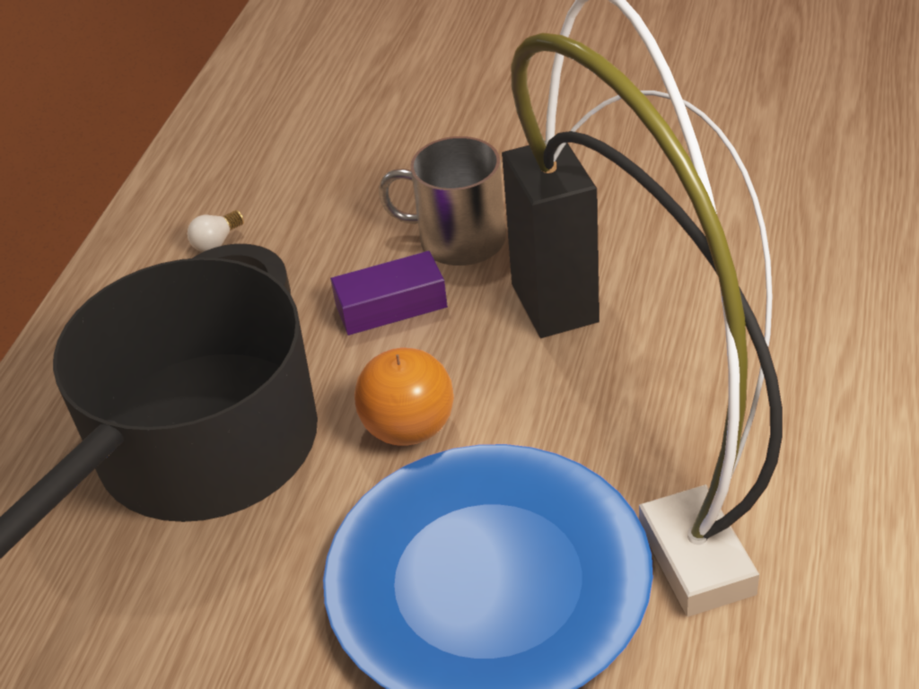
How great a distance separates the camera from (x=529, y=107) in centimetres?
108.9

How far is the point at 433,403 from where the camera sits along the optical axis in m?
1.113

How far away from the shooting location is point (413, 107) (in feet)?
4.981

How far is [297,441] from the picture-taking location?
3.711 ft

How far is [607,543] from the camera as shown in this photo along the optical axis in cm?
105.2

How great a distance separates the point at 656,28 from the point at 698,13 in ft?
0.192

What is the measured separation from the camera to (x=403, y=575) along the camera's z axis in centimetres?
105.5

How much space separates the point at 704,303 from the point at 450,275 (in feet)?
0.791

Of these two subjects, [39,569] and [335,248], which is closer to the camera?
[39,569]

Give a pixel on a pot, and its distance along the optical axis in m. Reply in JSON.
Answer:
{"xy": [177, 374], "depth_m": 1.237}

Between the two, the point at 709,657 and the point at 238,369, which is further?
the point at 238,369

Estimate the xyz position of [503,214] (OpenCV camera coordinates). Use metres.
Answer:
(0.043, -0.125, 1.324)

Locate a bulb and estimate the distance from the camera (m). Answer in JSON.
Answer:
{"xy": [212, 230], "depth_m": 1.341}

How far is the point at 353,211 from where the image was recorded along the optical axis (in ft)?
4.571

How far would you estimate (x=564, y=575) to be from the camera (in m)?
1.043

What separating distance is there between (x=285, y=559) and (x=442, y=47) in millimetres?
742

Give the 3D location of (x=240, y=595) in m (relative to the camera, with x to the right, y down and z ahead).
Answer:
(-0.169, 0.194, 1.060)

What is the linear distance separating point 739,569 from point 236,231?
64.1 centimetres

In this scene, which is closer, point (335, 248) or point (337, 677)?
point (337, 677)
